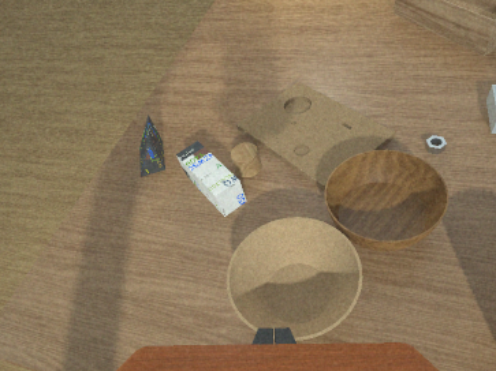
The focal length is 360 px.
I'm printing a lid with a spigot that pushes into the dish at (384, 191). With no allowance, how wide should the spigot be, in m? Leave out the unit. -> 0.110
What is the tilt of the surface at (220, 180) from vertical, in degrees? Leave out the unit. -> 89
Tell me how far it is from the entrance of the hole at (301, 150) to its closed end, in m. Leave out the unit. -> 0.004
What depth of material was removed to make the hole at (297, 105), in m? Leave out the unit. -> 0.007
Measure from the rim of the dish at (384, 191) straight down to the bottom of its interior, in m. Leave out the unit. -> 0.036
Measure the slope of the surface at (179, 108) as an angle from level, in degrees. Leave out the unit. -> 0
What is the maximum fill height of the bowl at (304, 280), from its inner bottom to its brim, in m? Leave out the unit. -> 0.042
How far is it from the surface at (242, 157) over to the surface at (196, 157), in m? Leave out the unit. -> 0.054
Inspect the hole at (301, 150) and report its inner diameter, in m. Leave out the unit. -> 0.019
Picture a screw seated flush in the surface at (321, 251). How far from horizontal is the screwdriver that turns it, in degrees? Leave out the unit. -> 34
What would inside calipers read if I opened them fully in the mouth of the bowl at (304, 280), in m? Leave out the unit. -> 0.112
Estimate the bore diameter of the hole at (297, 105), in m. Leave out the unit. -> 0.038
